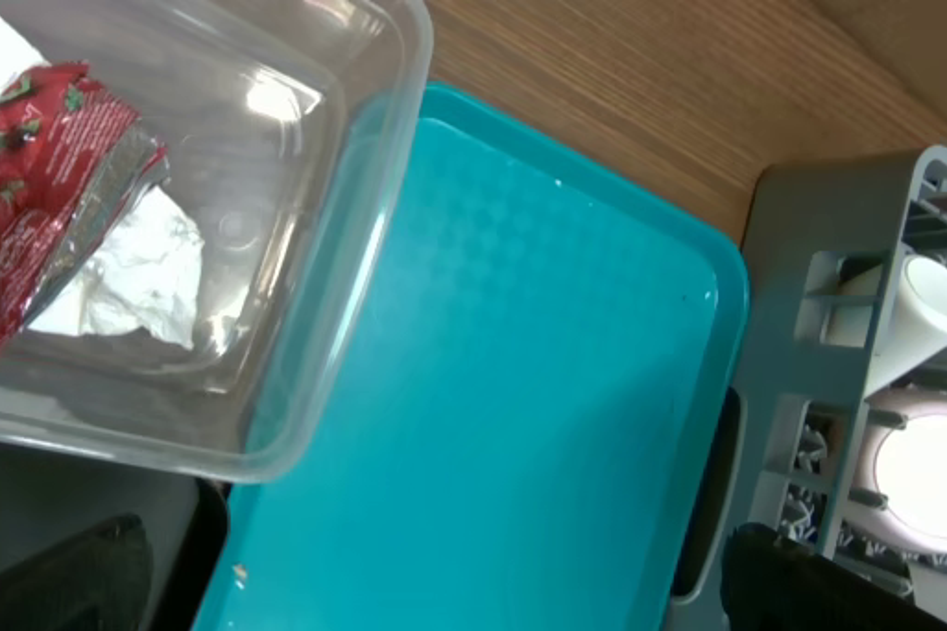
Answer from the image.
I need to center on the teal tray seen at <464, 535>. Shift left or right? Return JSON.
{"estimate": "right"}
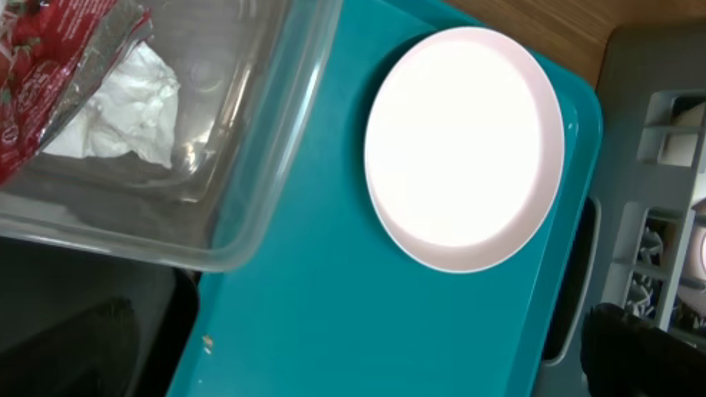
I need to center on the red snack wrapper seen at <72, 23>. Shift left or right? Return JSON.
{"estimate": "left"}
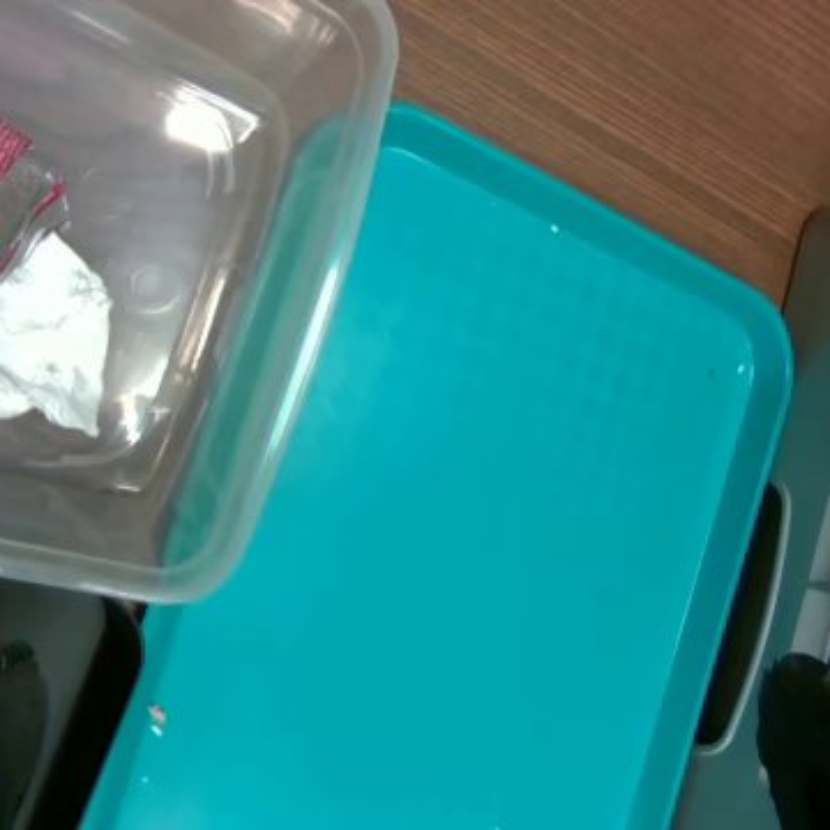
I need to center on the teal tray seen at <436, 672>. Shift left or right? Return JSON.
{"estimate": "right"}
